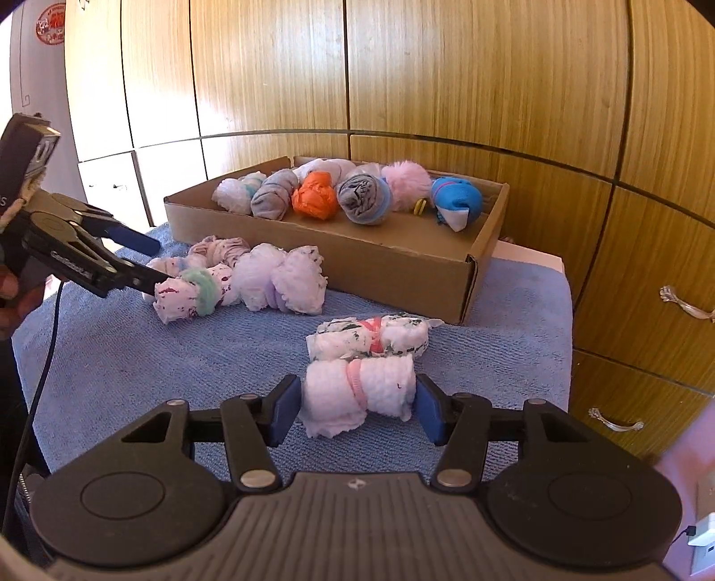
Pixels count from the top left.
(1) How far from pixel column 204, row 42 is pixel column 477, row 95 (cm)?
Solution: 46
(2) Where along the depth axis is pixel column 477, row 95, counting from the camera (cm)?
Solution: 28
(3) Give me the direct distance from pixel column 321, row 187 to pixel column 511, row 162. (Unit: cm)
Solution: 20
